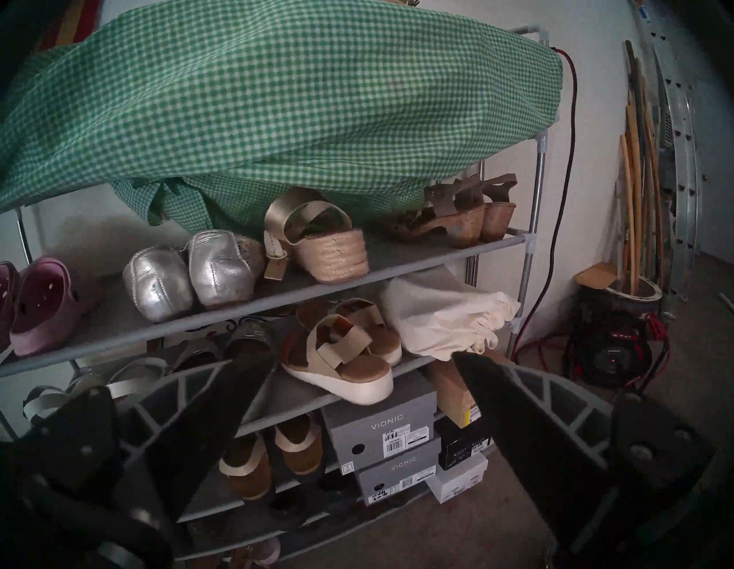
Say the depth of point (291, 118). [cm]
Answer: 20.2
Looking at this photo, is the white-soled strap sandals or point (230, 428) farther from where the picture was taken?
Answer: white-soled strap sandals
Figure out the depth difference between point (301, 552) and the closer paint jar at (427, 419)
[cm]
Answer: No paint jar visible.
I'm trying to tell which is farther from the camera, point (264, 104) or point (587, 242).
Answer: point (587, 242)
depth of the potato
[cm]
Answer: Not in this picture.
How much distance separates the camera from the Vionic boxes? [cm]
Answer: 43.1
